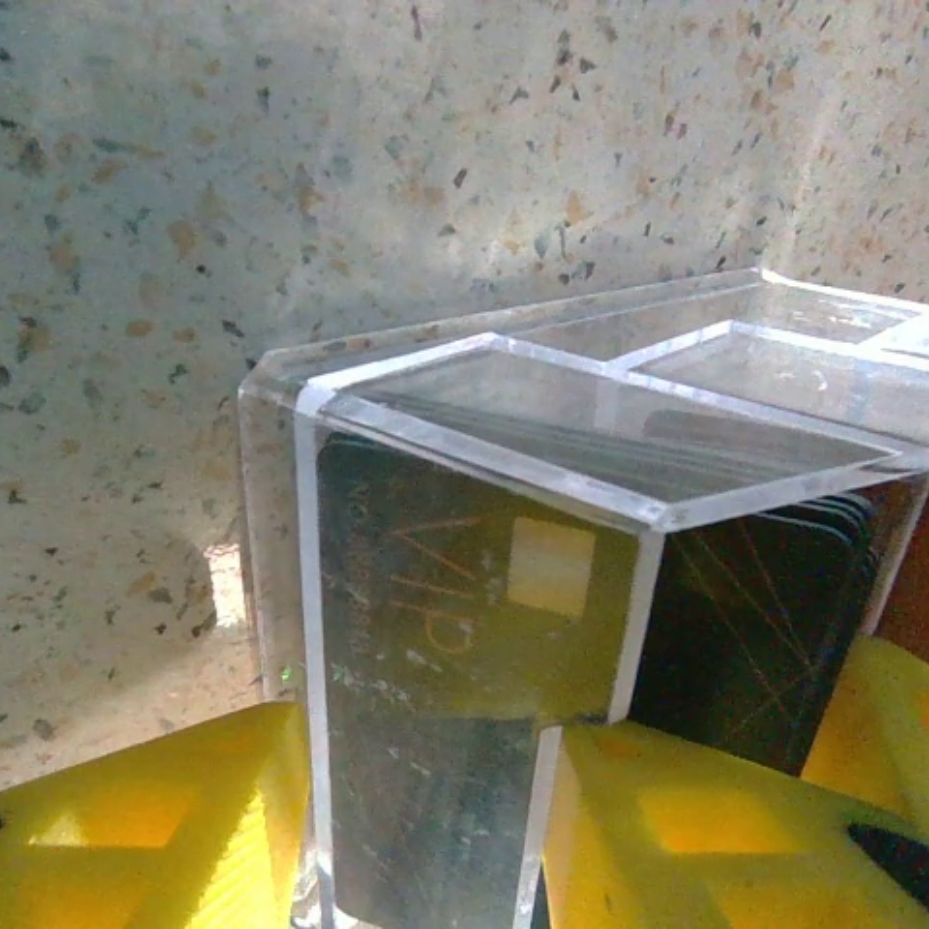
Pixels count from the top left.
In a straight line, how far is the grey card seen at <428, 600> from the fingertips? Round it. 2 cm
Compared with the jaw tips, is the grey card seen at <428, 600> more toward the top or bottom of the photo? top
